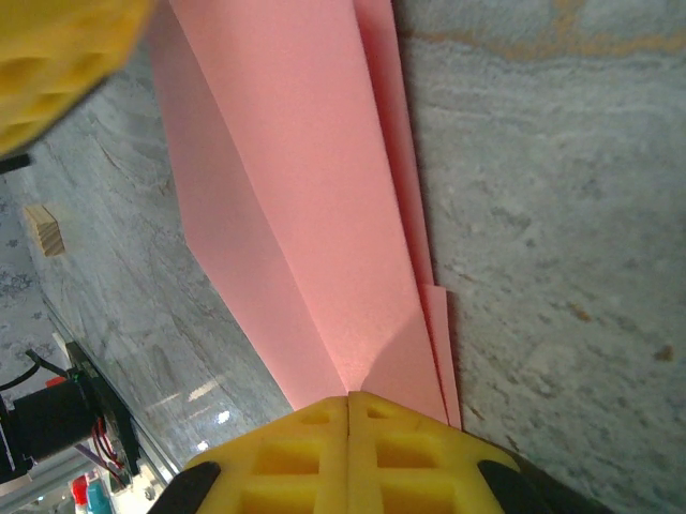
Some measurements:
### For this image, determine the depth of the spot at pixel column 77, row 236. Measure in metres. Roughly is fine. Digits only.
0.29

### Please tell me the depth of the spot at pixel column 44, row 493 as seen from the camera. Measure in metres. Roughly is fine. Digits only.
0.64

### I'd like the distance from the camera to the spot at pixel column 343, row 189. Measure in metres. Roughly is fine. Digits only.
0.08

